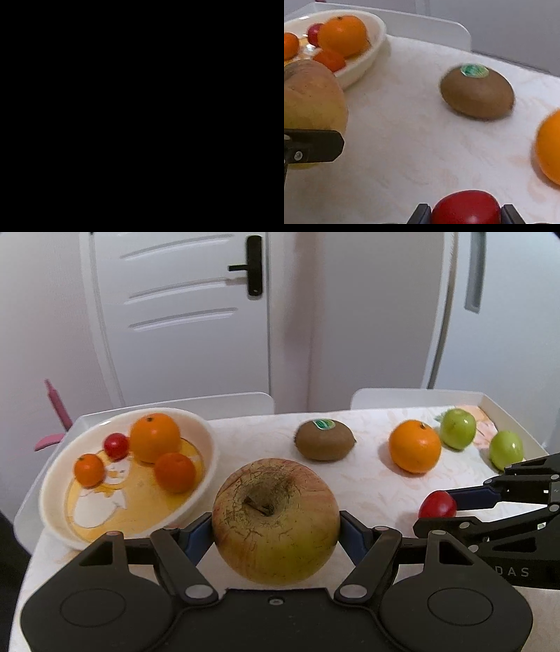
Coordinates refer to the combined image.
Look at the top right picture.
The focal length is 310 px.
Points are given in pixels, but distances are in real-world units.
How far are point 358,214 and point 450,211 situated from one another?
93mm

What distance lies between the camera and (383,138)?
0.846 feet

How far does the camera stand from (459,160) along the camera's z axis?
0.231 meters

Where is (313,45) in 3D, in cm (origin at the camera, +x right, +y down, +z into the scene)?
(-14.5, -8.9, 39.1)

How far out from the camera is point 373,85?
1.045 ft

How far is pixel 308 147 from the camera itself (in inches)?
5.99

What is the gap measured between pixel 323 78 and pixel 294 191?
0.315ft

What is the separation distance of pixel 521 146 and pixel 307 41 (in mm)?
320

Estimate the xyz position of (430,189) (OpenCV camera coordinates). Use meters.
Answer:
(0.005, 0.053, 0.212)

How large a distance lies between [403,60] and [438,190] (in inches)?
7.14

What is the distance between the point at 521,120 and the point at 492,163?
0.056 m

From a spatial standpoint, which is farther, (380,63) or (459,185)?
(380,63)

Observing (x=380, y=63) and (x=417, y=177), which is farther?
(x=380, y=63)

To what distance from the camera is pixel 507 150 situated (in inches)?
9.17

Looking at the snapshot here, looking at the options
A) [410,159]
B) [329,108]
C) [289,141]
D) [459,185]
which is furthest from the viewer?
[410,159]

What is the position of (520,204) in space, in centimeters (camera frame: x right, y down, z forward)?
(6.5, 6.2, 19.4)

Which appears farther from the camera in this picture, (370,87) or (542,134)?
(370,87)

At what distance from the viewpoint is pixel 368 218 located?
198mm

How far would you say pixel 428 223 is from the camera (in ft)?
0.419

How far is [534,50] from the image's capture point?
1.241 metres

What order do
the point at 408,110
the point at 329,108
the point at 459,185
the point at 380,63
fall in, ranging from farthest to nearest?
the point at 380,63 → the point at 408,110 → the point at 459,185 → the point at 329,108

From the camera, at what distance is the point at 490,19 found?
1280 mm

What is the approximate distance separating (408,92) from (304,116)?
0.145m
